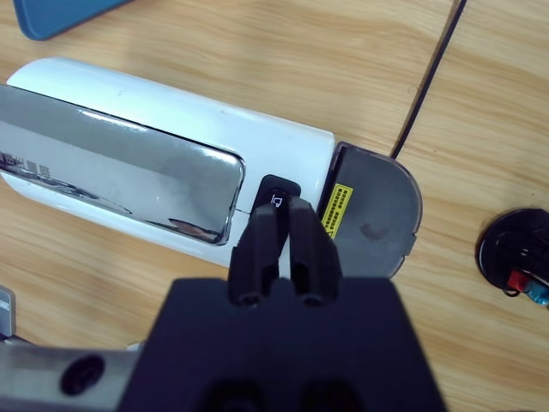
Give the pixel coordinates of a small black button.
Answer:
(277, 199)

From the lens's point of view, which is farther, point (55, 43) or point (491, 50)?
point (55, 43)

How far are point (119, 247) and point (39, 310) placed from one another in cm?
22.1

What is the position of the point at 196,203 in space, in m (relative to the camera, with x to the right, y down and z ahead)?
(-0.044, -0.007, 0.131)

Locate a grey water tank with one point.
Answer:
(372, 210)

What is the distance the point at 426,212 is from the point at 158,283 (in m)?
0.405

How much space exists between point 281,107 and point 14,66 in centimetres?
41.3

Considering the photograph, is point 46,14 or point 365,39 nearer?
point 365,39

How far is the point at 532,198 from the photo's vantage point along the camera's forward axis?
312 mm

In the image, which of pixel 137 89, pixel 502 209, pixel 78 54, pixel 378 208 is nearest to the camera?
pixel 137 89

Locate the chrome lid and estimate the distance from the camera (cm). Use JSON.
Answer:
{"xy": [120, 176], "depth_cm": 13.3}

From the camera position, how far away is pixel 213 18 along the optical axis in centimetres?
31.7

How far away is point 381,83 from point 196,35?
24.0 cm

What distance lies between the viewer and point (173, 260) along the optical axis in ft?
1.279

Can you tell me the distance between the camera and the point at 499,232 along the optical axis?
316 millimetres

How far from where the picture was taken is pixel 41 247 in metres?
0.415

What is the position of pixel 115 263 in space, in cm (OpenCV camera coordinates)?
(-26.4, 7.2, 40.3)

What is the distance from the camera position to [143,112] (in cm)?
13.3

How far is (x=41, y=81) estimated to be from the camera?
0.137 metres

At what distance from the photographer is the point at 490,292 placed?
0.342 m
